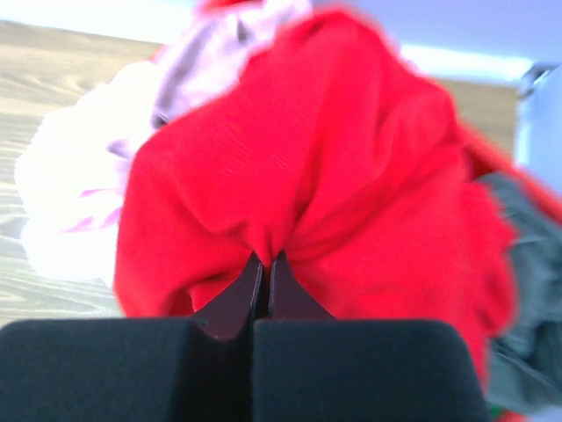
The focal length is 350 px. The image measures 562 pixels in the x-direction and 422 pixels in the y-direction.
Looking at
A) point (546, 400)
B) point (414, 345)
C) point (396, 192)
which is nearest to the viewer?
point (414, 345)

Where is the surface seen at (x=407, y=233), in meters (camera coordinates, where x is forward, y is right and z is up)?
(0.159, 0.057, -0.009)

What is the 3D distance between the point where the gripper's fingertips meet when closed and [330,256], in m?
0.027

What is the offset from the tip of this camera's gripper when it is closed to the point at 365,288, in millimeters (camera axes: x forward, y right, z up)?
(1, 42, -13)

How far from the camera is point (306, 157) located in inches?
5.61

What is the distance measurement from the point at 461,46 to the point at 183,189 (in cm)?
39.0

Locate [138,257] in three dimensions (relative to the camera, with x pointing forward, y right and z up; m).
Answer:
(0.138, -0.058, -0.018)

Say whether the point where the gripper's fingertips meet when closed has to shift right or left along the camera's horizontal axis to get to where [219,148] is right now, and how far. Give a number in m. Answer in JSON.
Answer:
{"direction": "left", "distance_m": 0.020}

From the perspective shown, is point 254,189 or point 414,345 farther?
point 254,189

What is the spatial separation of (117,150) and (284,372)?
0.225 m

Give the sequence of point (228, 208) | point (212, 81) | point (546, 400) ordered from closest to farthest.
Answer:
point (228, 208), point (212, 81), point (546, 400)

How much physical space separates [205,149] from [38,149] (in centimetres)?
19.8

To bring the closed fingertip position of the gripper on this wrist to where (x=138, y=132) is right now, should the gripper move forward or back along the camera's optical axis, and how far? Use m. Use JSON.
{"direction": "forward", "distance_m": 0.071}

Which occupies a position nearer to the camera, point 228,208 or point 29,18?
point 228,208

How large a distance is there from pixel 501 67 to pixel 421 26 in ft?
0.381

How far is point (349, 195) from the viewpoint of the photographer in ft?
0.469

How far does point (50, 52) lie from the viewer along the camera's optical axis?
0.390 m

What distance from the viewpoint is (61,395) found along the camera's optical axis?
0.098 feet

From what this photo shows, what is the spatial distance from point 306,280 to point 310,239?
1.8 cm

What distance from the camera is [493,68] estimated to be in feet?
1.297

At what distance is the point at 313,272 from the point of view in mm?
148

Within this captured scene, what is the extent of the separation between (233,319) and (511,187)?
0.891 feet

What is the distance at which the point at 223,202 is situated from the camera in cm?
13.5

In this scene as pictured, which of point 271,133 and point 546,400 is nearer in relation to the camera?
point 271,133

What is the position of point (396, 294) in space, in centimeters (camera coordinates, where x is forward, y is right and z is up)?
(15.3, 5.0, -3.6)

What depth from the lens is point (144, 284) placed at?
0.450 feet

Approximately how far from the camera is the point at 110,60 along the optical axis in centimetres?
38.9
